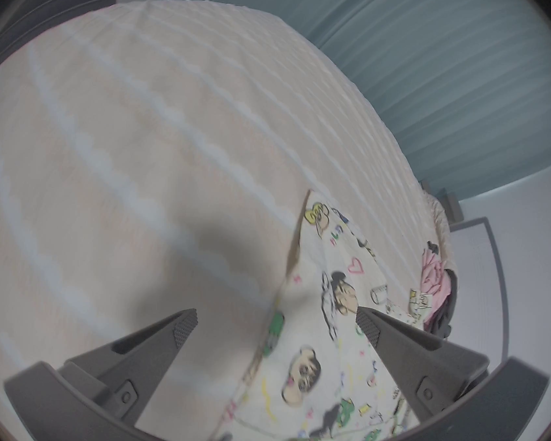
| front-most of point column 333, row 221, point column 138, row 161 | Point column 138, row 161 |
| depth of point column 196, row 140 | 13.6 cm |
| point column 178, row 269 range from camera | 10.2 cm |
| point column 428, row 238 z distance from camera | 63.8 cm |
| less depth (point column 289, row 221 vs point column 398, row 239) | Point column 289, row 221 |
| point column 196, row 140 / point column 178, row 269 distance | 11.0 cm |
